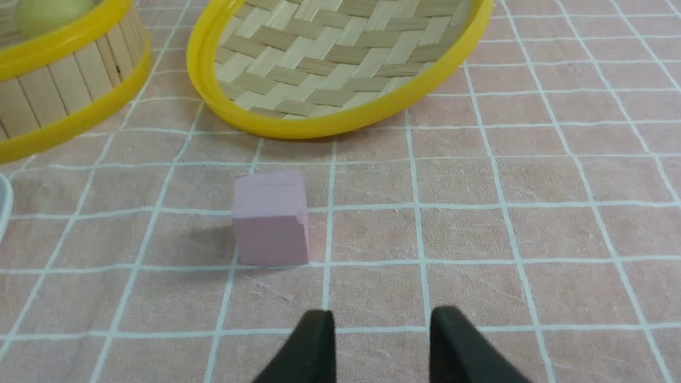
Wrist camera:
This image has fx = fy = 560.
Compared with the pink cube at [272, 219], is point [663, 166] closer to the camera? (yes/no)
no

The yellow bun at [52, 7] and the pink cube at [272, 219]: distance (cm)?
~25.6 cm

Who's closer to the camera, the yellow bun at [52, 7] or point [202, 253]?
point [202, 253]

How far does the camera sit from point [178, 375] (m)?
~0.243 m

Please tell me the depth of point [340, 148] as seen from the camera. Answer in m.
~0.358 m

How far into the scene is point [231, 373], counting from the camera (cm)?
~24.2 cm

